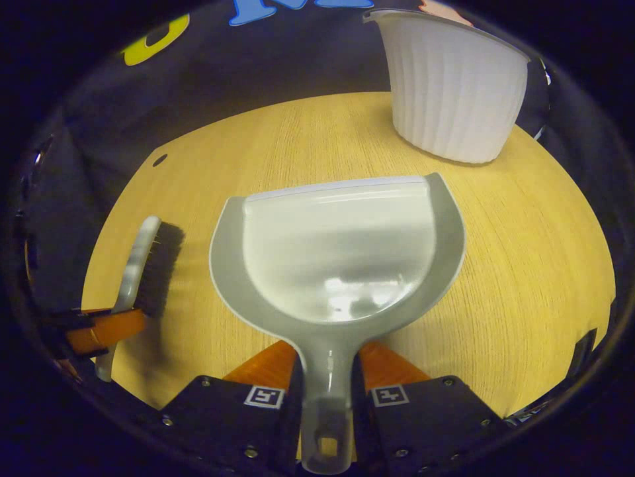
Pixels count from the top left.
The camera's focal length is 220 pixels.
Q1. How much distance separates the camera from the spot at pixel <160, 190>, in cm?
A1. I'd say 34.4 centimetres.

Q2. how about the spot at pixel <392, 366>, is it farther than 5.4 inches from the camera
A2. no

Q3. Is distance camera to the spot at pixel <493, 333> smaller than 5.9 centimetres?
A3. no

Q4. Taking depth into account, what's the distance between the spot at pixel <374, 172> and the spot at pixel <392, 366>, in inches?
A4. approx 9.4 inches

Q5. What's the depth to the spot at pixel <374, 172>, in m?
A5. Around 0.250 metres.

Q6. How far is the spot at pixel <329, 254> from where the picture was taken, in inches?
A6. Depth: 6.6 inches.

